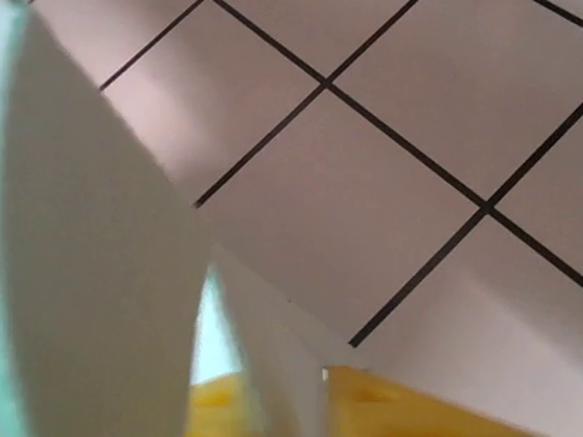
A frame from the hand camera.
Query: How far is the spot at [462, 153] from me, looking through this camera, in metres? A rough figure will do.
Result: About 0.25 m.
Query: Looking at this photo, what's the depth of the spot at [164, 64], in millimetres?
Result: About 308 mm.
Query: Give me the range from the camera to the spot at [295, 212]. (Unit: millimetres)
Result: About 260 mm.
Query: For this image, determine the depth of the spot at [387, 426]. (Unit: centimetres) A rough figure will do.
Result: About 7 cm.
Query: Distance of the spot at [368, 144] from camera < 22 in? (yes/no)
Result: Yes.
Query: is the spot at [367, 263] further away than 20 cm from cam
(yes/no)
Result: Yes.
